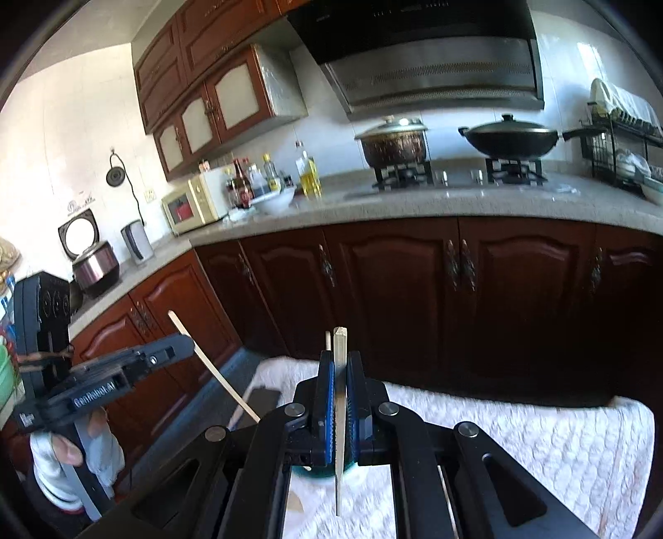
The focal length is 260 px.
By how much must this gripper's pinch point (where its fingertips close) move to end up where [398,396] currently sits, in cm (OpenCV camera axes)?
(10.6, 13.3, 26.7)

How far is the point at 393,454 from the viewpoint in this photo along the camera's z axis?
65 mm

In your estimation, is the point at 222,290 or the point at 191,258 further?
the point at 222,290

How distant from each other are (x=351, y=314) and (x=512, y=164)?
2.570 feet

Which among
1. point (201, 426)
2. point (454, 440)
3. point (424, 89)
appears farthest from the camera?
point (201, 426)

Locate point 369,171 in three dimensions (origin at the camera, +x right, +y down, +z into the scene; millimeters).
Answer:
(169, -583, 1106)

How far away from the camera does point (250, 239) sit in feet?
3.050

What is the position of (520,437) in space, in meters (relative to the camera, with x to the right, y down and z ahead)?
(0.281, 0.214, 0.263)

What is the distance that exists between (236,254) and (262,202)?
0.274m

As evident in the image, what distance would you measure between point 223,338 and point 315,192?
3.099ft

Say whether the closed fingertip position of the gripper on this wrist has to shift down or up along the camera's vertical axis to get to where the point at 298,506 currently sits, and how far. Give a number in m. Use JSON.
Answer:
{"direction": "down", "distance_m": 0.302}

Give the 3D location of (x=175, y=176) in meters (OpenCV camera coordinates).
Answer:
(-1.085, -0.811, 1.366)

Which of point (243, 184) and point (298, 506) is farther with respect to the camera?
point (243, 184)

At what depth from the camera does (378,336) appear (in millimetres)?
915

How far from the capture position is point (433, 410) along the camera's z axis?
14.03 inches

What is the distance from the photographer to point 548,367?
0.620 metres

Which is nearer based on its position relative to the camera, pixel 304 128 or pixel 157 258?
pixel 157 258

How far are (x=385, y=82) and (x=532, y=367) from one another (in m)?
1.219

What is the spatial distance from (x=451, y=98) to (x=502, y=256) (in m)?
0.715

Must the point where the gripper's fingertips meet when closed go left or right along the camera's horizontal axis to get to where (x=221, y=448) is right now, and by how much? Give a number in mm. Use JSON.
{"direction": "left", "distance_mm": 34}

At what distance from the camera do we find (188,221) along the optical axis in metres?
1.328

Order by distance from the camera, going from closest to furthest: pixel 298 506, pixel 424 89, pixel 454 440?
1. pixel 454 440
2. pixel 298 506
3. pixel 424 89

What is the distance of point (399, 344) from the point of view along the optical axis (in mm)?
890

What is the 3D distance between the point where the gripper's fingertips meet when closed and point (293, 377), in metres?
0.408

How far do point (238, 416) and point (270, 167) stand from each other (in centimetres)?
112.0

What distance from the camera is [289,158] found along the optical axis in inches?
47.70

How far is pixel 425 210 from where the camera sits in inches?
22.47
